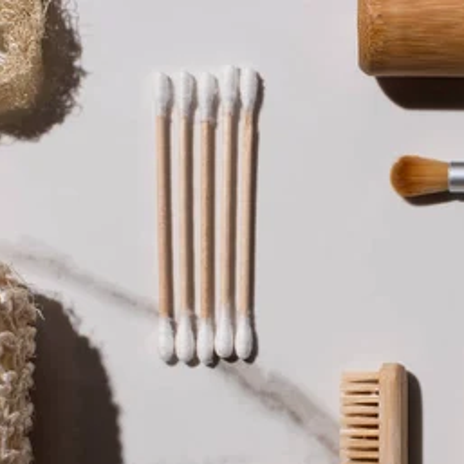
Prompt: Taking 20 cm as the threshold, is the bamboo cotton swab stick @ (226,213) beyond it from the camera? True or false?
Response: True.

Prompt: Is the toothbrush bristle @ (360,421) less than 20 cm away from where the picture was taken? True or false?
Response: False.

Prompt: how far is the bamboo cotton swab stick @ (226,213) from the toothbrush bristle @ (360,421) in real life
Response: Just about 6.3 cm.

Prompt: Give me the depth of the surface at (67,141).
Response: Looks like 40.3 cm.

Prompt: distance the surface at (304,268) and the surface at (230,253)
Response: That's roughly 1.9 cm.

